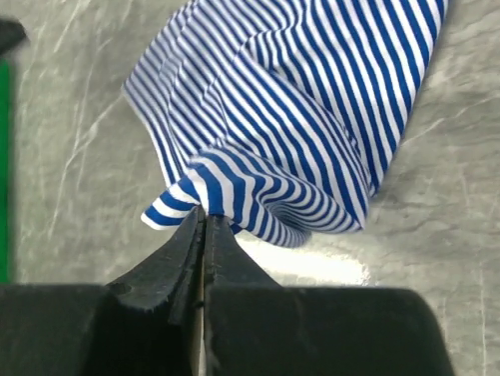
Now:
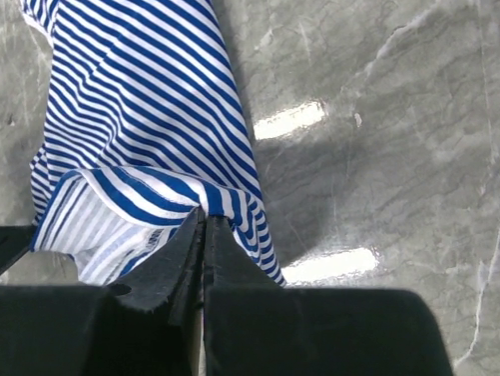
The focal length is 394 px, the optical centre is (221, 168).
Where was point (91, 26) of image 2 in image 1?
out of view
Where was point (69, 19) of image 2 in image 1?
out of view
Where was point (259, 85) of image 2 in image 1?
[493, 25]
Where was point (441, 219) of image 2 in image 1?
out of view
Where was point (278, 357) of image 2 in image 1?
on the gripper
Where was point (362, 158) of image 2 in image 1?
out of view
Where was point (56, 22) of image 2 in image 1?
out of view
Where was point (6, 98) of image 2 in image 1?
out of view
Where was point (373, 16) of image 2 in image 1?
out of view
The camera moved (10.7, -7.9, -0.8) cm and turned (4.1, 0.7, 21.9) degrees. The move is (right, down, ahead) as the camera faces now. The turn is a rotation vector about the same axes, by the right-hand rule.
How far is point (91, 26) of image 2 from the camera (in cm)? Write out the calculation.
Same point in image 1: out of view, so can't triangulate
Depth ≈ 31.1 cm
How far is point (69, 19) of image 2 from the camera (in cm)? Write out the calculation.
Same point in image 1: out of view, so can't triangulate
Depth ≈ 31.8 cm
